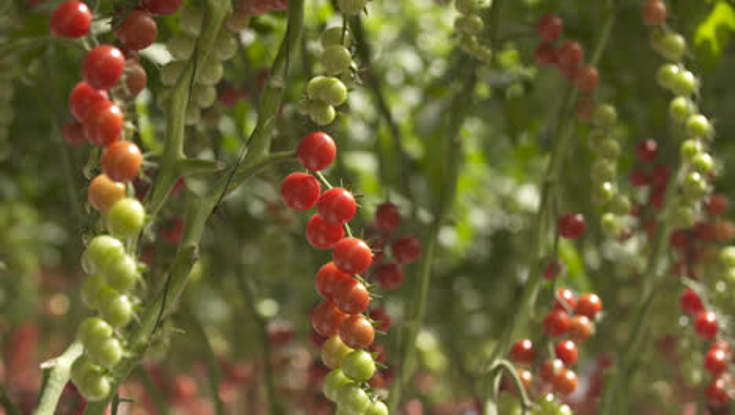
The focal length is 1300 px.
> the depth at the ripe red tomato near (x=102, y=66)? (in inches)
Depth: 29.8 inches.
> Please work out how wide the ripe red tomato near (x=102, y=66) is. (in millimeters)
Maybe 27 millimeters.
